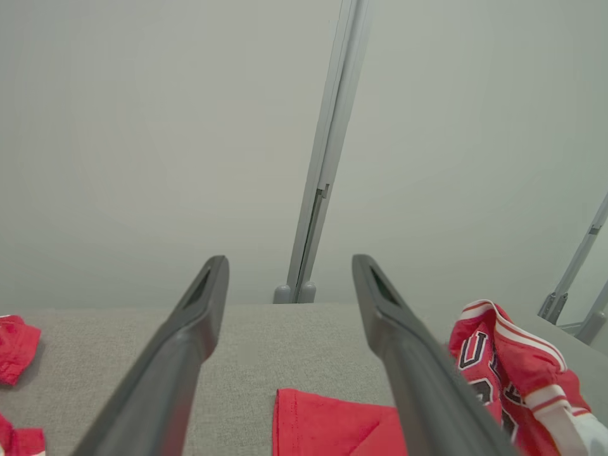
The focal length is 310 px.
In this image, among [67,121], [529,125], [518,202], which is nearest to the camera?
[67,121]

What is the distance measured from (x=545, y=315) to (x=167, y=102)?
135.9 cm

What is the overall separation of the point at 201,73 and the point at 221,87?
0.129 ft

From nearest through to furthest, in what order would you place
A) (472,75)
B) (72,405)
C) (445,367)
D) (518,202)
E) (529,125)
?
(445,367) → (72,405) → (472,75) → (529,125) → (518,202)

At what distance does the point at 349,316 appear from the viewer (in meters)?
0.45

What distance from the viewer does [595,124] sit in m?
0.86

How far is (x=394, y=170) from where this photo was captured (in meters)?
0.74

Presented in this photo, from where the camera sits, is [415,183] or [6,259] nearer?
[6,259]

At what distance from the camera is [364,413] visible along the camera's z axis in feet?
0.92

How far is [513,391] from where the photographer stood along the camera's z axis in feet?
0.94

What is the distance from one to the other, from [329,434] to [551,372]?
0.19 metres

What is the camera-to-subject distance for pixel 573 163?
88.9 centimetres

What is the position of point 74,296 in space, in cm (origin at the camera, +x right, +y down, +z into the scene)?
(-46.2, 13.8, 60.0)

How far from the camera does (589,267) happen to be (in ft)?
3.41

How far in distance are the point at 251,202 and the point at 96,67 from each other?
13.47 inches

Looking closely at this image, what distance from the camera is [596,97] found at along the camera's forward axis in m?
0.83

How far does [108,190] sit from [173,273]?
0.676 ft

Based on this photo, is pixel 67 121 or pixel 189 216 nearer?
pixel 67 121

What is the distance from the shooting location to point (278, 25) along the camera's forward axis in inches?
21.77

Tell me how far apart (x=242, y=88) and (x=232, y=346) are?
45.1 centimetres

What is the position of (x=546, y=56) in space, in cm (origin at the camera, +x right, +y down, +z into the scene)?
(58.1, -41.3, 74.1)

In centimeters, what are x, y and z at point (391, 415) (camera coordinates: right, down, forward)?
(7.8, 16.7, 26.8)

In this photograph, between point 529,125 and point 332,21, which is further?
point 529,125
